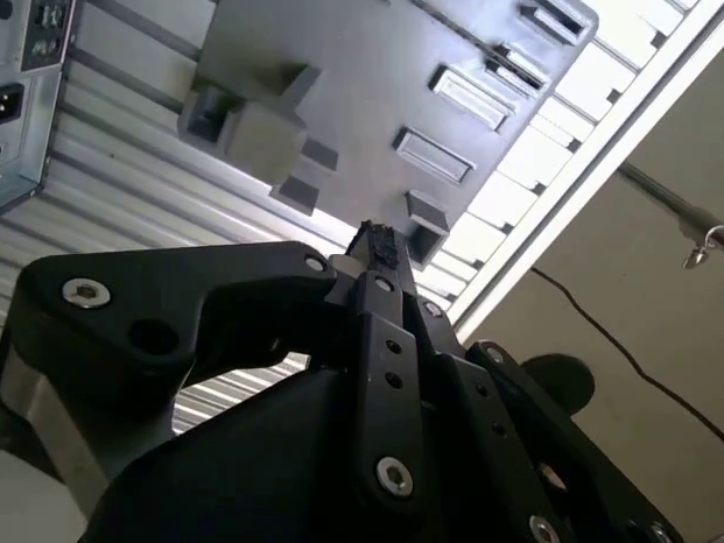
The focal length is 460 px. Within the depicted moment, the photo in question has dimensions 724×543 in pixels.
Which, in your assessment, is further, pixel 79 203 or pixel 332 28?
pixel 79 203

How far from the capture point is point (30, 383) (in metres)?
0.07

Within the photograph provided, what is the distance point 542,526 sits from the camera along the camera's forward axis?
6.5 centimetres

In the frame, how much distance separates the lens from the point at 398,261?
0.14m

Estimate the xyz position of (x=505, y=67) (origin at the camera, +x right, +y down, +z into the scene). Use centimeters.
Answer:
(9.0, -12.8, 28.6)

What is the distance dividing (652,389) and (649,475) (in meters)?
0.53

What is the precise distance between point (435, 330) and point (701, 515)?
266.1 centimetres

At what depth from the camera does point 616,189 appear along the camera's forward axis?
121.3cm

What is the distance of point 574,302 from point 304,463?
1492 mm

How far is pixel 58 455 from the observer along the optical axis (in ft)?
0.21

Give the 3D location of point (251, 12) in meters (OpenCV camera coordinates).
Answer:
(-0.070, -0.164, 0.290)

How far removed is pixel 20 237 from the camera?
381mm

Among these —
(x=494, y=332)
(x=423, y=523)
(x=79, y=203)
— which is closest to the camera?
(x=423, y=523)

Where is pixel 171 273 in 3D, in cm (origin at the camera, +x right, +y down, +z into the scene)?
(-3.4, 0.0, 8.2)

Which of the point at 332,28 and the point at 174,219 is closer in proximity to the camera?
the point at 332,28

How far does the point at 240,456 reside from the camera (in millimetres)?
63

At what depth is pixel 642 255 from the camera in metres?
1.32

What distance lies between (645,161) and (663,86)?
1007 mm

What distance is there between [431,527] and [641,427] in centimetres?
204.6

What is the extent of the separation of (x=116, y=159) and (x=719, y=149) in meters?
1.37

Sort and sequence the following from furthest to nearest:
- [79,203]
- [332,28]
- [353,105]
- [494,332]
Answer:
[494,332]
[79,203]
[353,105]
[332,28]

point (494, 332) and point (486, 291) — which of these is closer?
point (486, 291)

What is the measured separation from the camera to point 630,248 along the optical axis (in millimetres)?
1311
